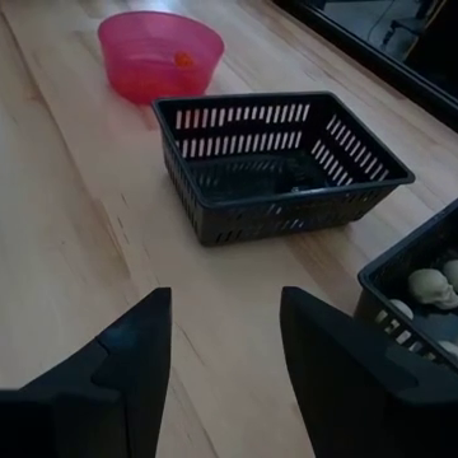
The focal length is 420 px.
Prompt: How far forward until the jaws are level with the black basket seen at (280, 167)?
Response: Around 24.4 cm to go.

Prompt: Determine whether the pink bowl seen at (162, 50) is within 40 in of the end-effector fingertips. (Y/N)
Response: Y

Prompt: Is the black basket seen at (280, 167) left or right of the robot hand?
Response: Right, as far as I can tell.

